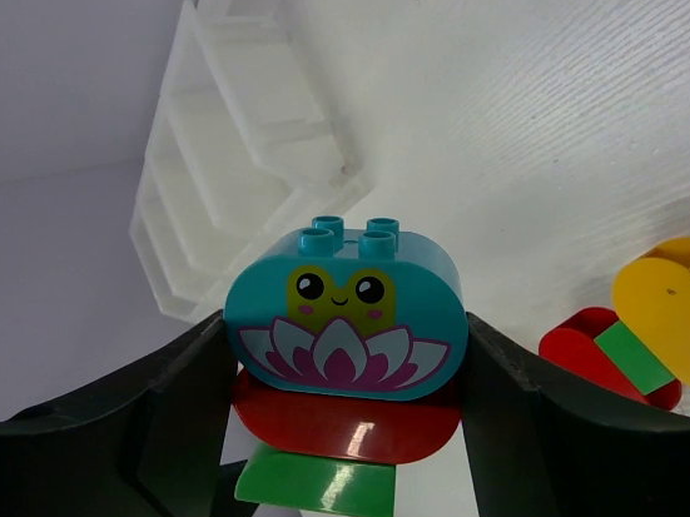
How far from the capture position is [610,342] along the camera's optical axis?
0.224 metres

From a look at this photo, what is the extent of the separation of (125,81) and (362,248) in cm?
64.3

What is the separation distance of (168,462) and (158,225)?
60.6 centimetres

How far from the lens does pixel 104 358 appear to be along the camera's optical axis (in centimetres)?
74.3

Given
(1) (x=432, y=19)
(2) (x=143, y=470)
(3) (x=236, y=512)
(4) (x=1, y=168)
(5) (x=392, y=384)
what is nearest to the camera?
(2) (x=143, y=470)

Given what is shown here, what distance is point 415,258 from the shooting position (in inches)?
4.74

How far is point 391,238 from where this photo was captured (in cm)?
12.1

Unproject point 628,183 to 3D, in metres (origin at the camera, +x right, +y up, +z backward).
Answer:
(0.130, 0.035, -0.226)

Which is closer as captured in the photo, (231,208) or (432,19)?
(432,19)

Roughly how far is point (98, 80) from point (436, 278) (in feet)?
2.121

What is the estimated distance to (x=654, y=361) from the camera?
0.689 ft

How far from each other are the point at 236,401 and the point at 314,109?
0.305 metres

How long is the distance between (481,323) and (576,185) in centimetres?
15.2

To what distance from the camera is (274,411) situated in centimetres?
13.5

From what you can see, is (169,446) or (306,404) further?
(306,404)

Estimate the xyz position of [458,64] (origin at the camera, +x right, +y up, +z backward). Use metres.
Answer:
(0.065, 0.111, -0.280)

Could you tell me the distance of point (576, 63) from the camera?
0.228 metres

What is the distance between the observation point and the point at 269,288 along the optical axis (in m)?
0.123

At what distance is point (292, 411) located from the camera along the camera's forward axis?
0.439ft

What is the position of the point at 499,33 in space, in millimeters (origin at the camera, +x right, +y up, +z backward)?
(80, 118, -255)

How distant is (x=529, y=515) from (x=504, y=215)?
22.3cm

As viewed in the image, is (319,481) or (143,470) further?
(319,481)

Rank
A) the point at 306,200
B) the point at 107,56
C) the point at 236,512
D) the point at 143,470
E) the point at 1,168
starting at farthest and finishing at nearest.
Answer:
1. the point at 1,168
2. the point at 107,56
3. the point at 306,200
4. the point at 236,512
5. the point at 143,470
